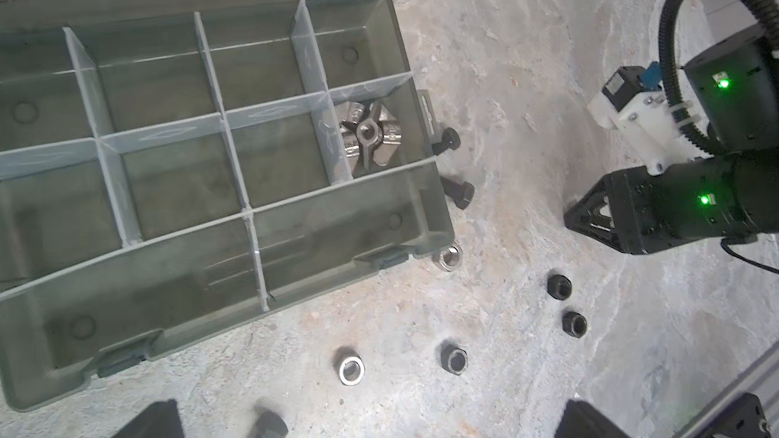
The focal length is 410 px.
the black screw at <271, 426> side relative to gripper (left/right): left
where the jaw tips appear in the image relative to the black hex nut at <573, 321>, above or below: below
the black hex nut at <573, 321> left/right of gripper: right
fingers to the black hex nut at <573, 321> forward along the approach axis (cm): 24.7
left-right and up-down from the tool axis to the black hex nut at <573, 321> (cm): right 20.9 and down 20.9
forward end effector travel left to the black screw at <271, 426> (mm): 132
